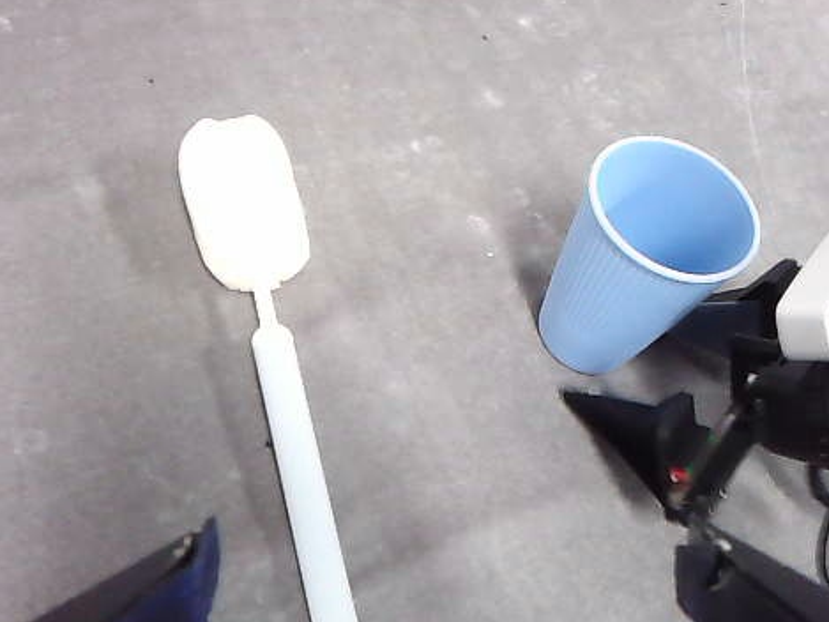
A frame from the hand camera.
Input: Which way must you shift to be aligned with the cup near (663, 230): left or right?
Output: Right.
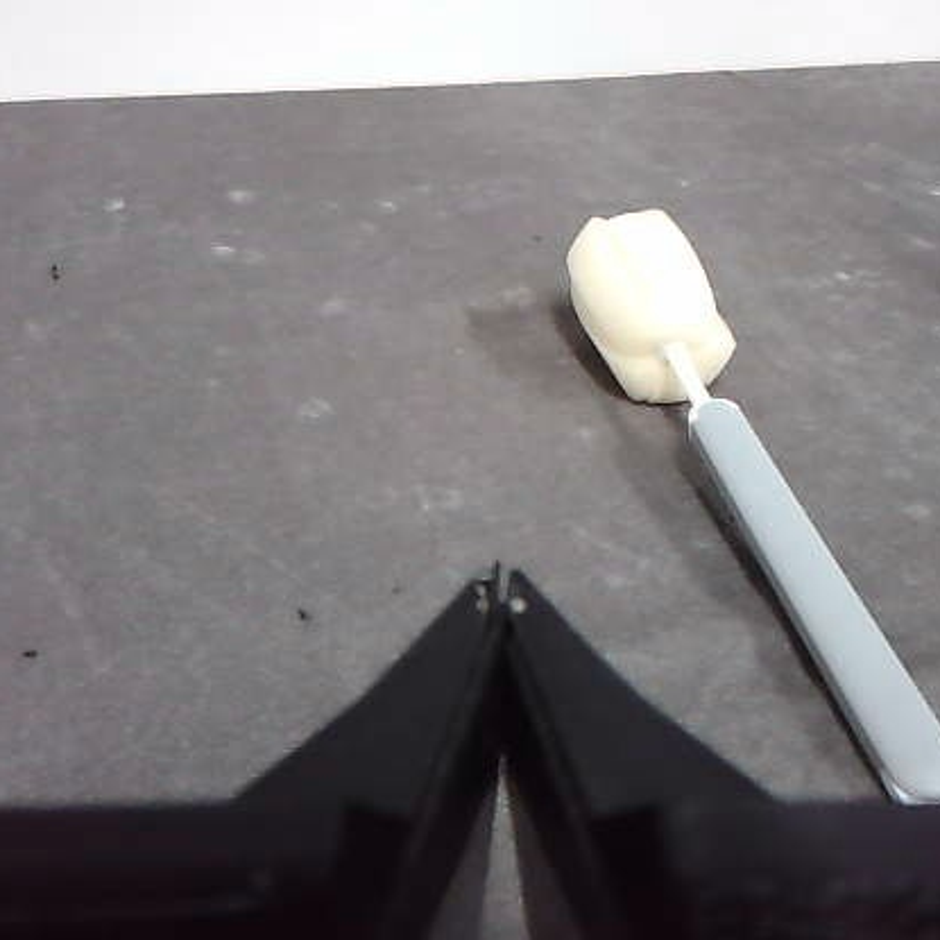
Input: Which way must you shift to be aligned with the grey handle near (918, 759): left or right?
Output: Right.
